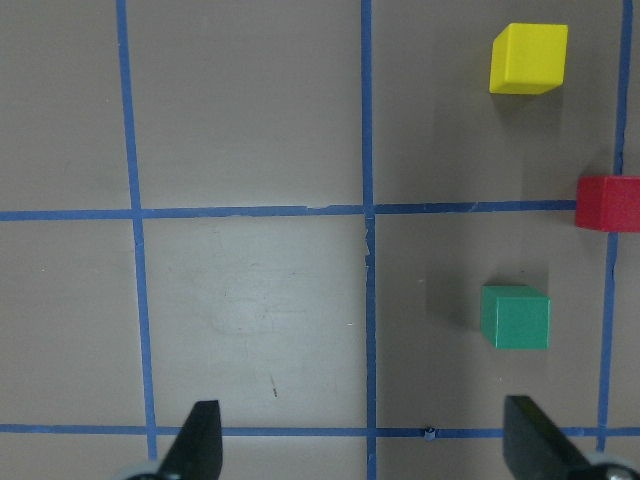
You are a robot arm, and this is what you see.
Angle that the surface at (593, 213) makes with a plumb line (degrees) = 0°
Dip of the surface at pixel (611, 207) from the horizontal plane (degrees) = 3°
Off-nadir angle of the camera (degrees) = 8°
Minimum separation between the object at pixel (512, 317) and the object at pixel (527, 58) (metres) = 0.176m
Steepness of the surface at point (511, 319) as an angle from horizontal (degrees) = 2°
